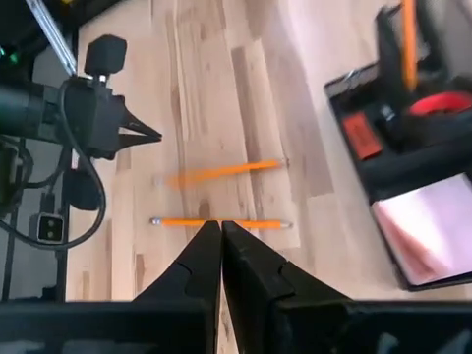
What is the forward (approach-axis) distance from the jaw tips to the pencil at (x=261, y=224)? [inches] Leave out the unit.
8.6
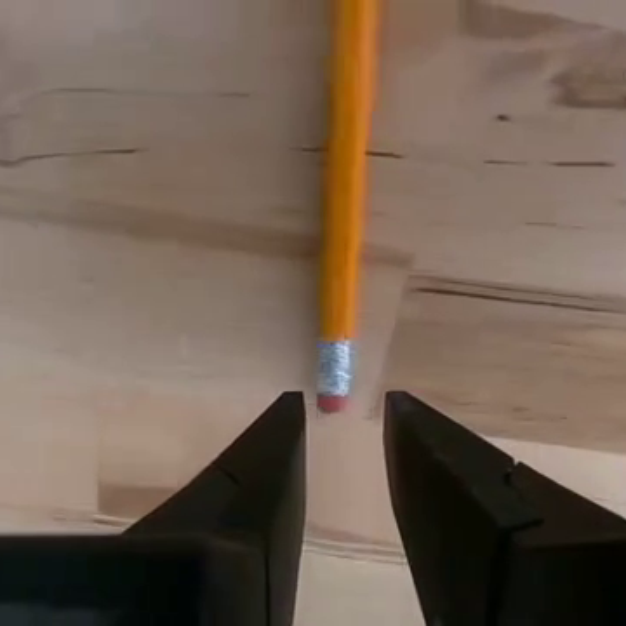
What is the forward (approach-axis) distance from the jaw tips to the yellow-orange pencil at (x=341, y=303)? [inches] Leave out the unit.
0.4
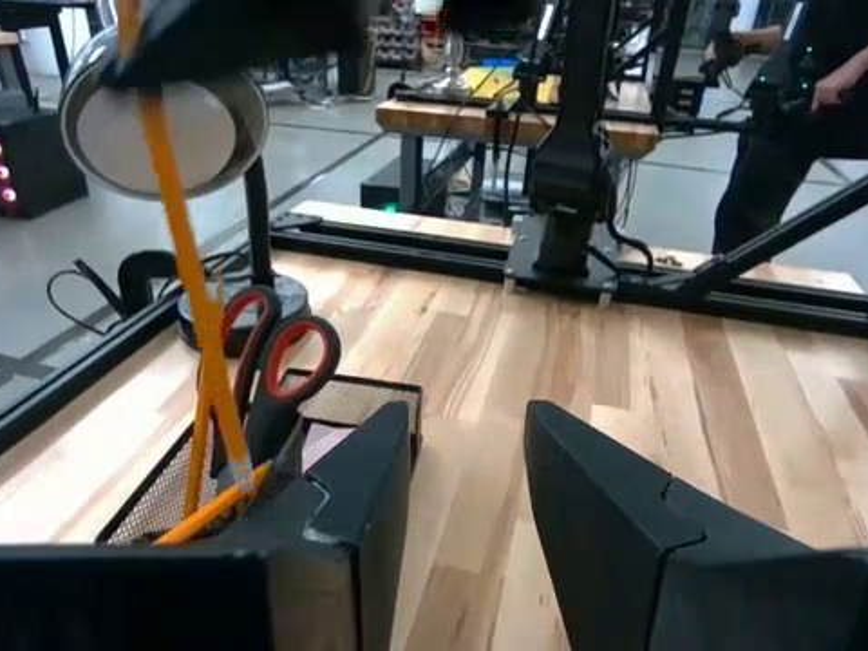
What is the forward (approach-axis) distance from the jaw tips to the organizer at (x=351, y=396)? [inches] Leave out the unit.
11.7
